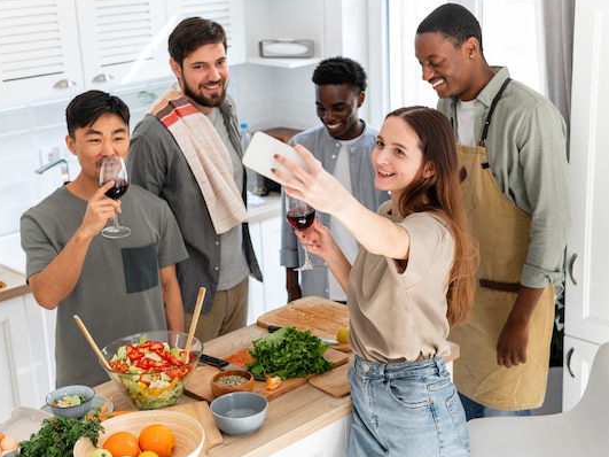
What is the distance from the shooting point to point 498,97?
258 cm

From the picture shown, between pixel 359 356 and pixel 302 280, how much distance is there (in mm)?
1283

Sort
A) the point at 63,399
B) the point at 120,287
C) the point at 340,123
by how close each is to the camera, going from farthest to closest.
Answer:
the point at 340,123 > the point at 120,287 > the point at 63,399

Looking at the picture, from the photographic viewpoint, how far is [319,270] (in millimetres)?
3256

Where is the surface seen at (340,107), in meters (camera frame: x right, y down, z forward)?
(0.12, -0.42, 3.06)

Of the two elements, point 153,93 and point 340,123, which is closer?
point 340,123

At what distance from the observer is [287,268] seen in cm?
327

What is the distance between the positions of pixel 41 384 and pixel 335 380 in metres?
1.62

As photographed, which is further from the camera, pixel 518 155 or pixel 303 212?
pixel 518 155

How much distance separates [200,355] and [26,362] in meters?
1.46

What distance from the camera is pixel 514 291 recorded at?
8.82 feet

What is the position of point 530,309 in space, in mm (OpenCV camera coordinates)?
(666, 238, 2604)

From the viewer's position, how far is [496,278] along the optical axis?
2.71 m

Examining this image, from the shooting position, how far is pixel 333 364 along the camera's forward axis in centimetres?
222

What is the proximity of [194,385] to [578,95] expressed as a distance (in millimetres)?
1420

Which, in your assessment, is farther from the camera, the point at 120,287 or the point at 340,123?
the point at 340,123

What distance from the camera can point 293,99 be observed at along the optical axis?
4.52 meters

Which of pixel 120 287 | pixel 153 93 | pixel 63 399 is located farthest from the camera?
pixel 153 93

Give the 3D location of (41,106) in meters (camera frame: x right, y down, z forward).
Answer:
(-1.14, -0.53, 3.86)

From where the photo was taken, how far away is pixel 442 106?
282 cm

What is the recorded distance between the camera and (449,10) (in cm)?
256

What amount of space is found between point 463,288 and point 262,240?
6.38 feet

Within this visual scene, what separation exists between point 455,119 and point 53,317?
1.71 meters
